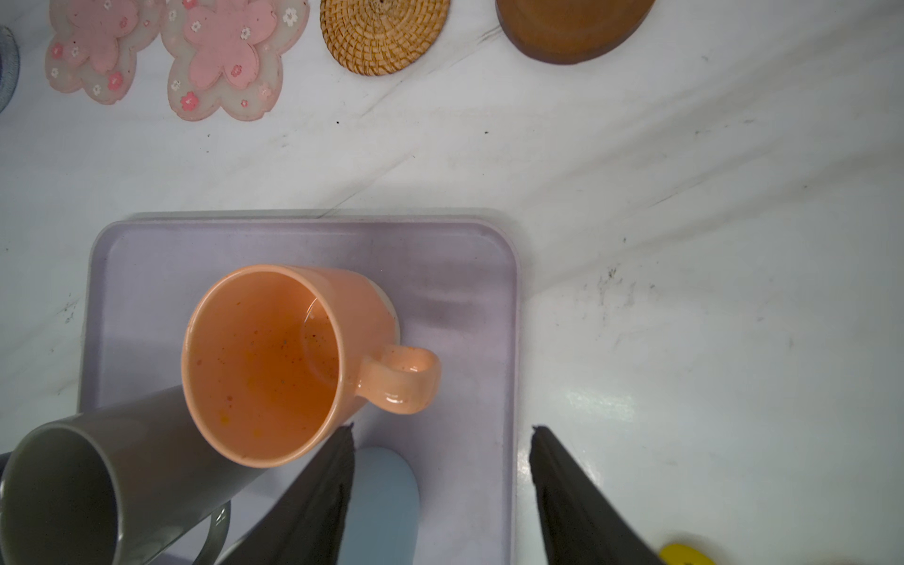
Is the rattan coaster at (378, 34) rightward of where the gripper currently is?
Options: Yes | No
No
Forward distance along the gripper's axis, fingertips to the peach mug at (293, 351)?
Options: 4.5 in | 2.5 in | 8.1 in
4.5 in
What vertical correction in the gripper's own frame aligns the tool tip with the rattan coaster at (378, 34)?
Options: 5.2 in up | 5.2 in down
5.2 in up
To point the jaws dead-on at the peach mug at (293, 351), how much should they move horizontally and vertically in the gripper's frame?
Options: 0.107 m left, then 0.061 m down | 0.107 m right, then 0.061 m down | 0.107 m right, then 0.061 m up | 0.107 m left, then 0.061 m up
0.107 m left, then 0.061 m down
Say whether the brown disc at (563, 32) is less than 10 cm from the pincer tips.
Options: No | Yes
No
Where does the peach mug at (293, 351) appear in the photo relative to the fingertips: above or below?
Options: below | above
above
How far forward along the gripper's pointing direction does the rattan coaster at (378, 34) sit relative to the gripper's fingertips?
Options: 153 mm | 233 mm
233 mm
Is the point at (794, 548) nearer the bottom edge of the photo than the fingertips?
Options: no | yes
yes
